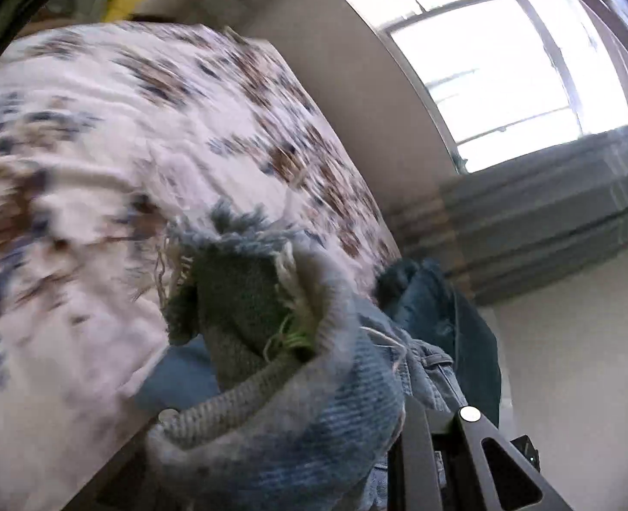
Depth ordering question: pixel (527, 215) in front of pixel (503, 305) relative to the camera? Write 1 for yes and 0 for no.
1

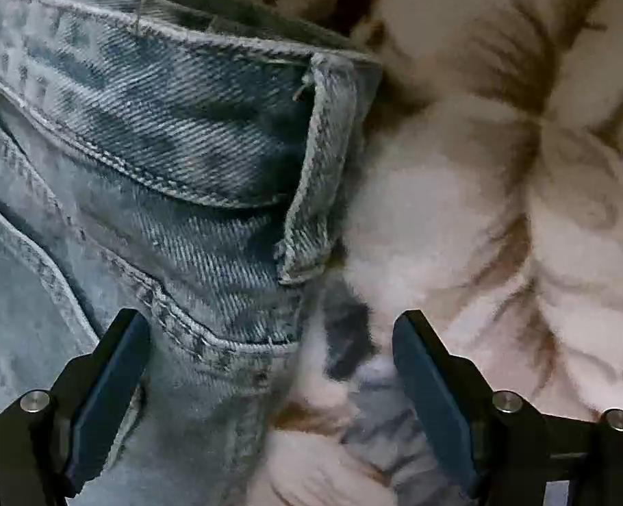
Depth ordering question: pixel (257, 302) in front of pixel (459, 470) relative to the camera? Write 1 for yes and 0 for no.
0

